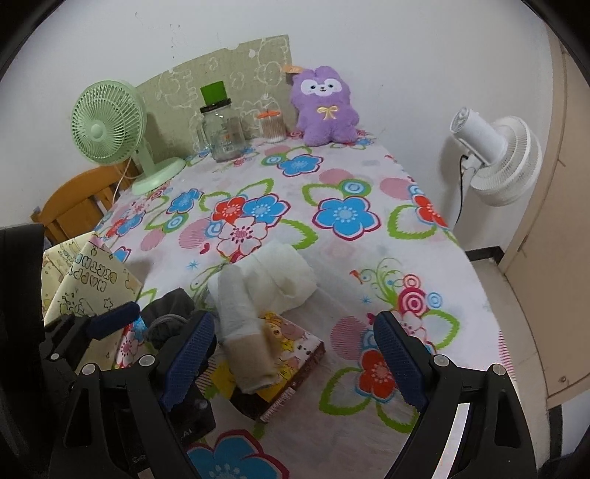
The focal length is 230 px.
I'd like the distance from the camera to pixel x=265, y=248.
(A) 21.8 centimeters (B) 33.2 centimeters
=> (A) 21.8 centimeters
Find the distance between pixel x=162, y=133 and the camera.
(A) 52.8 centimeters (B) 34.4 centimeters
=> (A) 52.8 centimeters
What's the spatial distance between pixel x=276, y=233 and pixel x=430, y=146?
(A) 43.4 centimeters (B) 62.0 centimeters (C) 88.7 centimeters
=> (B) 62.0 centimeters
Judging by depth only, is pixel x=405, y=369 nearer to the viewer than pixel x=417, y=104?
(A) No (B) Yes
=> (B) Yes
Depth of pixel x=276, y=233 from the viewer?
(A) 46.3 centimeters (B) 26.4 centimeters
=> (B) 26.4 centimeters
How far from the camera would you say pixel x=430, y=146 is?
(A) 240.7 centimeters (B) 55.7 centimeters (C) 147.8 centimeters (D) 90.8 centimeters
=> (B) 55.7 centimeters
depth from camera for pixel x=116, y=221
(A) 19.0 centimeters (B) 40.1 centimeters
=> (B) 40.1 centimeters
